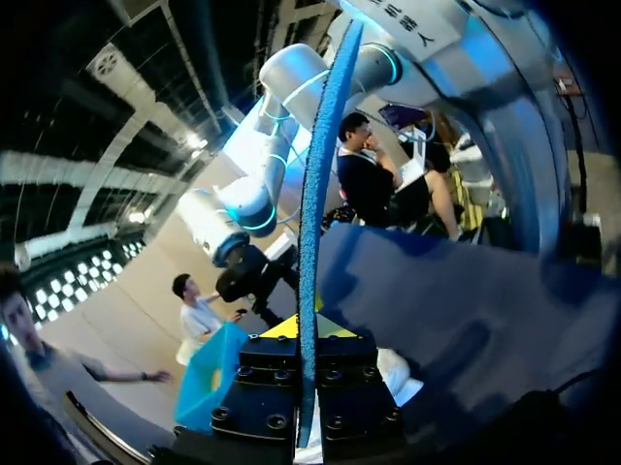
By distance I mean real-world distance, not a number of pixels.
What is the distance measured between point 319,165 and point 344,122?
1.327 metres

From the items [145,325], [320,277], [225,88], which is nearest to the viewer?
[320,277]

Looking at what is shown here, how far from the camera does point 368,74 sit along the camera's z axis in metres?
0.311

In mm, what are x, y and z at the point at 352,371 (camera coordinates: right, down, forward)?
(17, 53, 67)

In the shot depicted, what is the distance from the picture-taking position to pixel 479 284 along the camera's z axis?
28.0 centimetres

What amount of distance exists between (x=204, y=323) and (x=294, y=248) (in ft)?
3.610

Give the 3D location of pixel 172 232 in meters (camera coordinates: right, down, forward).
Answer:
(-1.774, -0.065, 2.244)

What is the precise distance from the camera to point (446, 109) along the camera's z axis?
376 millimetres

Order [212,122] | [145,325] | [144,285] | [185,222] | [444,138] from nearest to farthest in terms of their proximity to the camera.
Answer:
[185,222]
[145,325]
[144,285]
[444,138]
[212,122]

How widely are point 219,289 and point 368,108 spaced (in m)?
2.669

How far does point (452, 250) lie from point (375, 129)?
2320 millimetres

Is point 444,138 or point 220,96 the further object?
point 220,96

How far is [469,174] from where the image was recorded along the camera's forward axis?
1.165m

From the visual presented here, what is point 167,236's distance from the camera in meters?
2.248

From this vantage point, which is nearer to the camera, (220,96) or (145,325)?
(145,325)

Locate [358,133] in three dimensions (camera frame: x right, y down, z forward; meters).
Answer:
(0.316, -0.663, 1.164)

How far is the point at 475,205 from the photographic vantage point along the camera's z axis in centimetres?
128.9

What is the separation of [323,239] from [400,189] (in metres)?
0.626

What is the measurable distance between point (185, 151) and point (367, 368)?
615.1cm

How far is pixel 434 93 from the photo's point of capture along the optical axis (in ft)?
1.085

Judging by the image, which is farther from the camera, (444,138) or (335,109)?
(444,138)

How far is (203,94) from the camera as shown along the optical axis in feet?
11.170

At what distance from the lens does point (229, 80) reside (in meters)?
3.674
